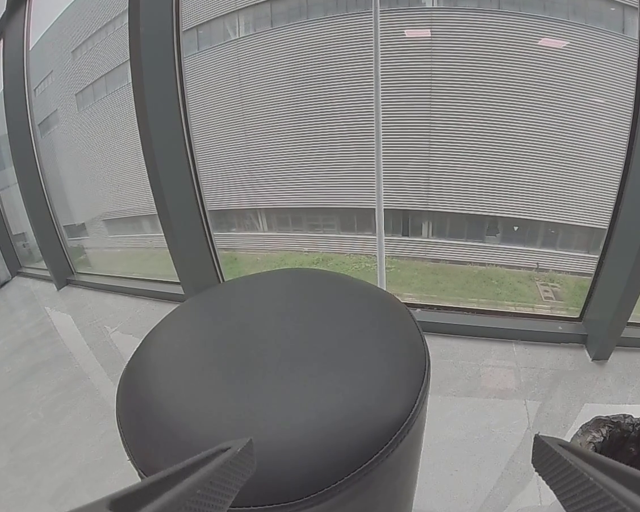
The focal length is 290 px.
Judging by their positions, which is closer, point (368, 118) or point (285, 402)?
point (285, 402)

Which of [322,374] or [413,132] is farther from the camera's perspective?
[413,132]

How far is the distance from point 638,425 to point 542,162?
66.9 cm

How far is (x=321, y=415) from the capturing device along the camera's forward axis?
19.2 centimetres

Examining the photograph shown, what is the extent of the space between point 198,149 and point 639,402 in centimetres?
159.3

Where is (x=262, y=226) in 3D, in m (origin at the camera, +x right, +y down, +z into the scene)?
(-0.199, -0.101, 1.031)

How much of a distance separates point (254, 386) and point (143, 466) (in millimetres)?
107

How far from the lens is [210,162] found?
0.987 meters

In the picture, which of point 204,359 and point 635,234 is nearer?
point 204,359

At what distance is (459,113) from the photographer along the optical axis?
0.669 meters

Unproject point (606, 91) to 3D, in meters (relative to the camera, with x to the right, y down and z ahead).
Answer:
(0.686, -0.465, 0.478)

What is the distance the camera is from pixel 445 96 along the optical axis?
664 mm

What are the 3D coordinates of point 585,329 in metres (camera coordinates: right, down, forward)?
(0.851, 0.219, 0.682)

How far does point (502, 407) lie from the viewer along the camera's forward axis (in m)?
0.587

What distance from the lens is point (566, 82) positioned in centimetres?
52.1

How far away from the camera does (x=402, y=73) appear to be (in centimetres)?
67.8

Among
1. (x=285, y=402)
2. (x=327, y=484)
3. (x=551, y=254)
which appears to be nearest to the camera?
(x=327, y=484)

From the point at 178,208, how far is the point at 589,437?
1.188 meters

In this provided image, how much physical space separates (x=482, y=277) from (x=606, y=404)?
0.542 meters

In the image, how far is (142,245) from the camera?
131.6cm

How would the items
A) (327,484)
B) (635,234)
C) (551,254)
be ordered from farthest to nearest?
1. (551,254)
2. (635,234)
3. (327,484)

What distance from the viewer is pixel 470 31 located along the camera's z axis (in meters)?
0.570

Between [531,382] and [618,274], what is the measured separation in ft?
1.326
